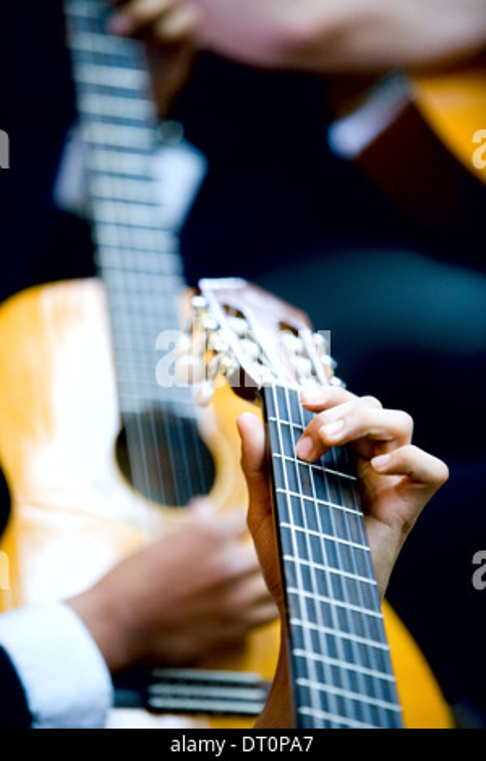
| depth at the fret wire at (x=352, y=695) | 33 inches. |
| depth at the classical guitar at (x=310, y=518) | 35 inches. |
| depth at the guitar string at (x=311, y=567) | 34 inches. |
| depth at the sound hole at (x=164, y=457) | 46 inches. |
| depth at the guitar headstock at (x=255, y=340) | 37 inches. |
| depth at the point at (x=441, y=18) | 60 inches. |
